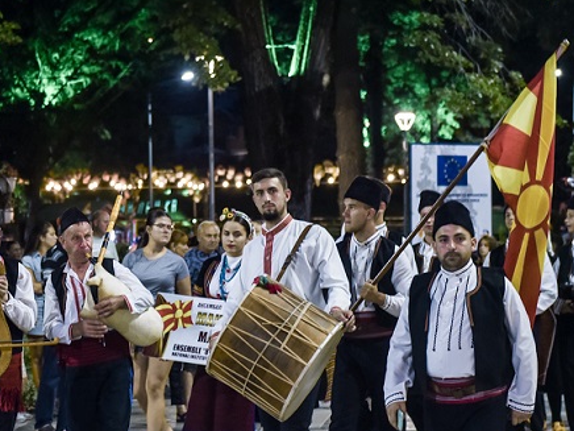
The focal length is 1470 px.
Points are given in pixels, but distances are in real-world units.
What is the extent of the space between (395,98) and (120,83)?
26.2ft

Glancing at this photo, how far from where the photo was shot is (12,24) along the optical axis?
19989mm

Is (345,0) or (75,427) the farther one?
(345,0)

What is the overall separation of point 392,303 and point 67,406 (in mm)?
2104

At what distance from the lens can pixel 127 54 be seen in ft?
106

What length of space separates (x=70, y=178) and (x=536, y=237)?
4094 centimetres

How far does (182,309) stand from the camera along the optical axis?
38.8 ft

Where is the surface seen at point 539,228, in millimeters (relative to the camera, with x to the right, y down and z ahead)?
(1487, 78, 8802)

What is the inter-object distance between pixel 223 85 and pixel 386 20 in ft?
28.8

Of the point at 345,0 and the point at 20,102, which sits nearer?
the point at 345,0

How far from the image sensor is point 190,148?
67177 mm

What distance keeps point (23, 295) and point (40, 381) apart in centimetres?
533

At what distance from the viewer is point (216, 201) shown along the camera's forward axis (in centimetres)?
6474

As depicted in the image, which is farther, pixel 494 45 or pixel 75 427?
pixel 494 45

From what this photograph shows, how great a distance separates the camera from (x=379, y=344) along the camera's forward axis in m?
9.42

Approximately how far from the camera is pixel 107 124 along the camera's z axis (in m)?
45.2

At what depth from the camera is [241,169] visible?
219ft

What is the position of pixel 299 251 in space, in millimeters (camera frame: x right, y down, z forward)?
(71, 204, 8492)

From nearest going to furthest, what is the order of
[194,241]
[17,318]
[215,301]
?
[17,318] → [215,301] → [194,241]

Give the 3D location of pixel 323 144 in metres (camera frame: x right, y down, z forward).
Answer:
(1.28, -2.52, 52.33)

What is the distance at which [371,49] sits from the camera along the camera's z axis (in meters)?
34.2

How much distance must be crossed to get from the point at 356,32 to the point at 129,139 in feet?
87.5

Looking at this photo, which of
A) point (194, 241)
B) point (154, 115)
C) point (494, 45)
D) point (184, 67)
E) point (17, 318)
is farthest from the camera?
point (154, 115)
